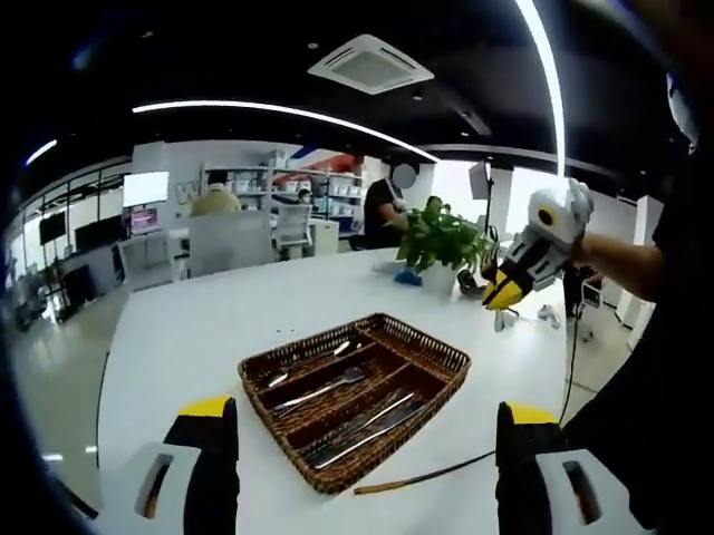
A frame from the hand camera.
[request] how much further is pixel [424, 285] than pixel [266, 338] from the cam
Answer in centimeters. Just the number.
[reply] 41.4
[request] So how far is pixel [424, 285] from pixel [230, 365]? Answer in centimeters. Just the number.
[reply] 73.4
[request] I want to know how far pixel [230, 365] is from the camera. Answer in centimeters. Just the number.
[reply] 39.3
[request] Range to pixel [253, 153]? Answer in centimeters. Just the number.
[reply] 364.6
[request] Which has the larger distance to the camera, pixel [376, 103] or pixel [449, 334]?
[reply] pixel [376, 103]
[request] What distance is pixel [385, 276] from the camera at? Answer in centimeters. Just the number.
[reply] 99.3
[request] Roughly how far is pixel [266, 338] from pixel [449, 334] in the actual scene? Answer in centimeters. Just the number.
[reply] 45.5
